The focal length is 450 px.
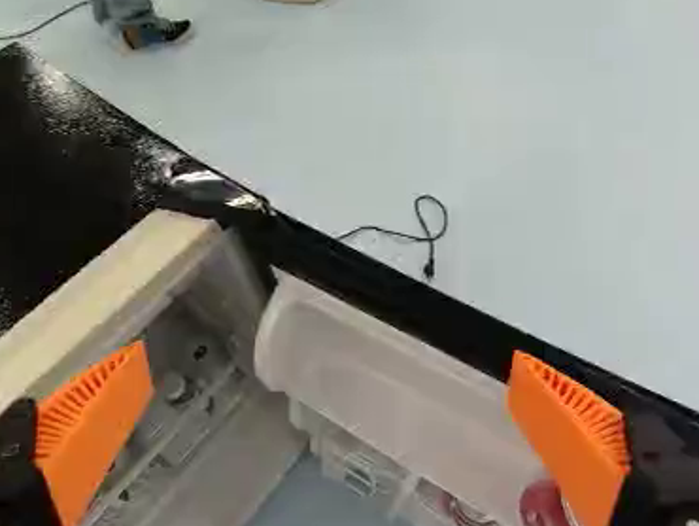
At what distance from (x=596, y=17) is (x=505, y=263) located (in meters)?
1.267

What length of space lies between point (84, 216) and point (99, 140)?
0.089 metres

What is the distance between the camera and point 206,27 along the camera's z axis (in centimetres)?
197.0

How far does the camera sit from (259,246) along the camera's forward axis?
35.7 centimetres

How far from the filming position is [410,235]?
1336 mm

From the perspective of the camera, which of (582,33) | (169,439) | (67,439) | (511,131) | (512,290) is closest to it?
(67,439)

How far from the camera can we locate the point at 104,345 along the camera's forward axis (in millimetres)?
318

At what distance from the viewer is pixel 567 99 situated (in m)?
1.602

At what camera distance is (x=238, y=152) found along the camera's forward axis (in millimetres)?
1556

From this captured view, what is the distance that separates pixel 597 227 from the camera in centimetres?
132.2

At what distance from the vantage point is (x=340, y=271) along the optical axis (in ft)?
1.092

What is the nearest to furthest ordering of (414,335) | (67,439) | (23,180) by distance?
(67,439) < (414,335) < (23,180)

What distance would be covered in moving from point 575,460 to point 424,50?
1898 mm

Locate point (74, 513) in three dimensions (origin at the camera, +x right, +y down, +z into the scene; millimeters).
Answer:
(-78, 72, 126)

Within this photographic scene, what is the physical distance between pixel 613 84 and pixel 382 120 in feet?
2.741

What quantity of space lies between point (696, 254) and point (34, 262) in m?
1.507

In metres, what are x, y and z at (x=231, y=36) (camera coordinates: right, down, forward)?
(-0.505, -0.968, 1.920)

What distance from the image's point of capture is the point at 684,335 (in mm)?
1141

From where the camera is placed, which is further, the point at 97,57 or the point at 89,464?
the point at 97,57

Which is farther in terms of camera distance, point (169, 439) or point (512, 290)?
point (512, 290)

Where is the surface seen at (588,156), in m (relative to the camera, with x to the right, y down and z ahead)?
(0.763, -0.340, 1.464)

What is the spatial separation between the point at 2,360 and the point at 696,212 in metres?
1.629

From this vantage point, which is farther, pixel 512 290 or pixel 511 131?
pixel 511 131
